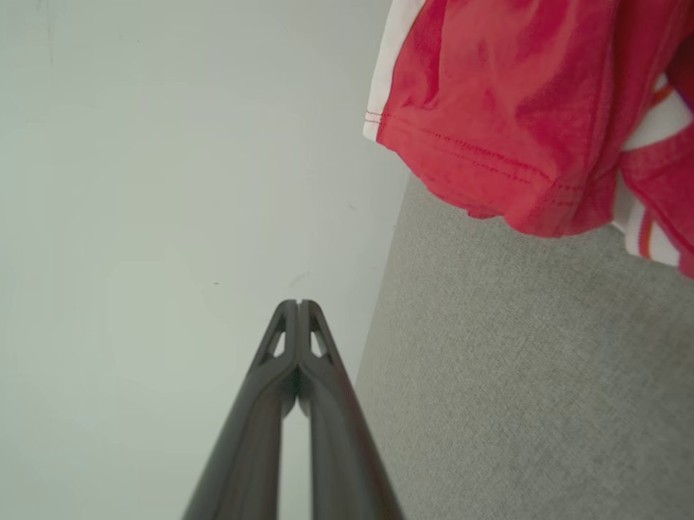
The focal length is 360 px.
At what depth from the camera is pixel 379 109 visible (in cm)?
18.4

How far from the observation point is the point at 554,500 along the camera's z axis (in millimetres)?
179

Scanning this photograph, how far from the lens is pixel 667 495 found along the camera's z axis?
0.137 m

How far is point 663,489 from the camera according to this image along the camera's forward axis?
13.9 cm

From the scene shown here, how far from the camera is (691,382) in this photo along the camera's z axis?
0.445ft
